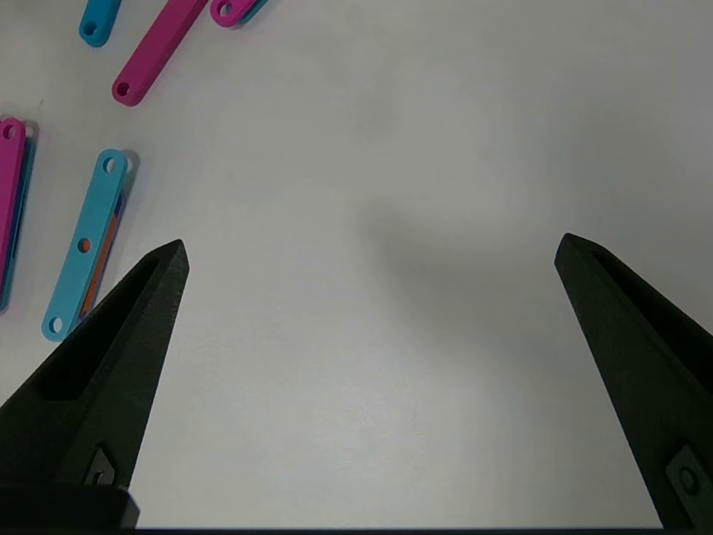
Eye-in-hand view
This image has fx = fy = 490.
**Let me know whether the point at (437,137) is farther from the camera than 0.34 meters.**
No.

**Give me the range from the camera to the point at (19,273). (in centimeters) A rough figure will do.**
30 centimeters.

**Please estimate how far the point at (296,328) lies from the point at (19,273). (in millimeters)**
193 millimeters.

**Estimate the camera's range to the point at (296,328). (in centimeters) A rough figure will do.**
26 centimeters.

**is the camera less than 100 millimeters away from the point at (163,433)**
No.

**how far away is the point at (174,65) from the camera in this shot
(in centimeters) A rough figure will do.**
29 centimeters.

